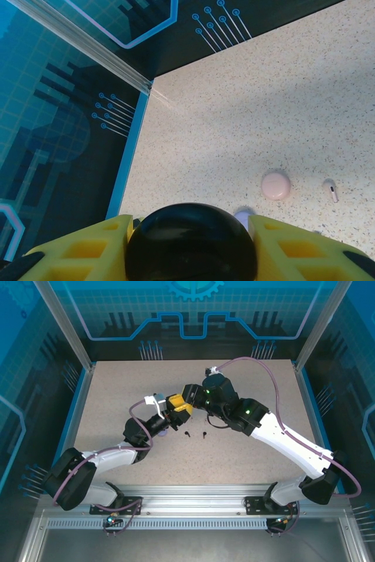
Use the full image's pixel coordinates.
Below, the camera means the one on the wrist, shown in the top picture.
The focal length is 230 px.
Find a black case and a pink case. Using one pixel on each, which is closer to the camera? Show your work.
Black case: at (190, 249), depth ~ 7.2 cm
Pink case: at (275, 185), depth ~ 39.3 cm
Depths: 7.2 < 39.3
Answer: black case
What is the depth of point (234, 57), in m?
0.606
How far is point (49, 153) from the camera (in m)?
0.613
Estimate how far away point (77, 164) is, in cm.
66.7
